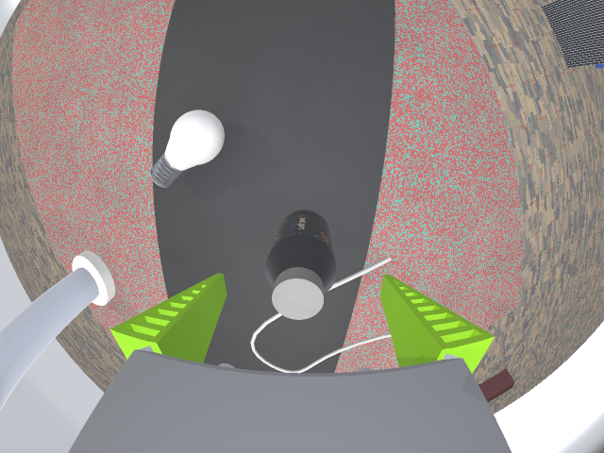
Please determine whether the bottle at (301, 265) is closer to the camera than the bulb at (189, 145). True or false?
True
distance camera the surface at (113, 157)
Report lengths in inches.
Looks like 8.4 inches.
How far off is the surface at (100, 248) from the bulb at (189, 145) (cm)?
Best guess: 24.6 centimetres.
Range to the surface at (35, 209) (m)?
Approximately 1.243 metres.
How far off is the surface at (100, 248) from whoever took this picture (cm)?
Depth: 25.8 centimetres.
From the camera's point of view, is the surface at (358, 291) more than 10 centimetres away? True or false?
True
